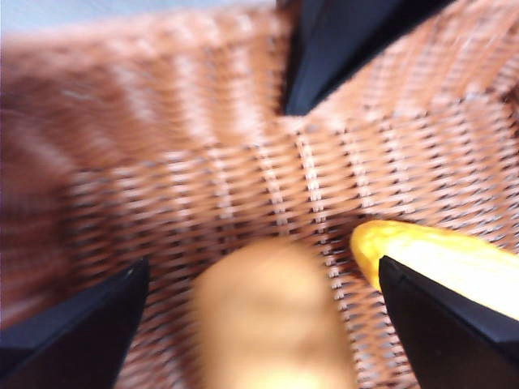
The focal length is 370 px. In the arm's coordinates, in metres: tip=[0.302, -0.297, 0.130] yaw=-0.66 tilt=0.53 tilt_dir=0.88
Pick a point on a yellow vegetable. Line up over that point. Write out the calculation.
Yellow vegetable: at (438, 259)
Spot straight below the gripper: (265, 268)
Error right in the picture ≈ 0.077 m
Error up in the picture ≈ 0.003 m
Picture right, in the arm's axes = (cos(yaw), sin(yaw)) = (cos(-0.66), sin(-0.66)) = (0.790, -0.613)
Picture up, in the arm's axes = (-sin(yaw), cos(yaw)) = (0.613, 0.790)
Move = error right × picture right + error up × picture up = 0.077 × (0.790, -0.613) + 0.003 × (0.613, 0.790) = (0.063, -0.045) m
New position = tip + move = (0.302, -0.297) + (0.063, -0.045) = (0.365, -0.342) m
Distance to move = √(0.063² + (-0.045)²) = 0.077 m
Lined up before moving (within 0.02 m)? 0.077 ≥ 0.02, so no
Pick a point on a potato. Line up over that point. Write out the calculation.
Potato: at (272, 325)
Spot straight below the gripper: (265, 268)
Error right in the picture ≈ 0.003 m
Error up in the picture ≈ -0.020 m
Picture right, in the arm's axes = (cos(yaw), sin(yaw)) = (cos(-0.66), sin(-0.66)) = (0.790, -0.613)
Picture up, in the arm's axes = (-sin(yaw), cos(yaw)) = (0.613, 0.790)
Move = error right × picture right + error up × picture up = 0.003 × (0.790, -0.613) + (-0.020) × (0.613, 0.790) = (-0.010, -0.018) m
New position = tip + move = (0.302, -0.297) + (-0.010, -0.018) = (0.292, -0.315) m
Distance to move = √((-0.010)² + (-0.018)²) = 0.021 m
Lined up before moving (within 0.02 m)? 0.021 ≥ 0.02, so no
